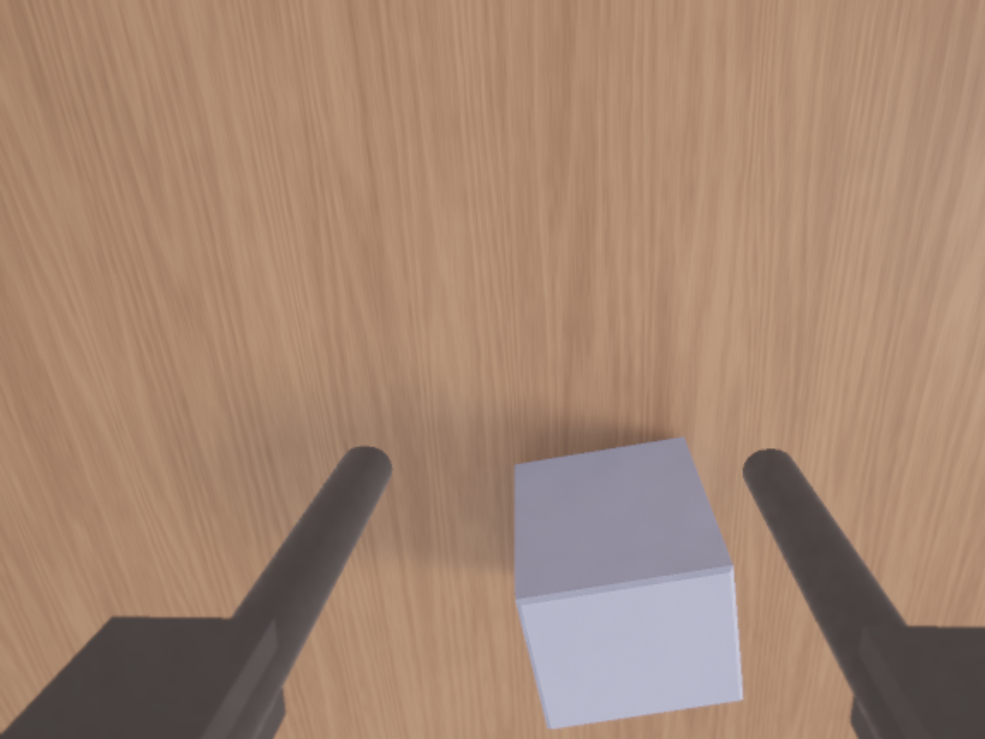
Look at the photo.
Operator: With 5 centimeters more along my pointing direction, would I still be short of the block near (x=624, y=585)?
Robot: Nope.
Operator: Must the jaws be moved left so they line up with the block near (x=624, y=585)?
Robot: Nope.
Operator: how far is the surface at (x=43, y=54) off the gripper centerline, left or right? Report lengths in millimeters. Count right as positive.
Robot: -135
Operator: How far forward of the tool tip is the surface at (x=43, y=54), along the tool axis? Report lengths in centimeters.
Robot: 6.2
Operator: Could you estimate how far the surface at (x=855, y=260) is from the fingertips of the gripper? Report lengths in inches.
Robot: 5.0
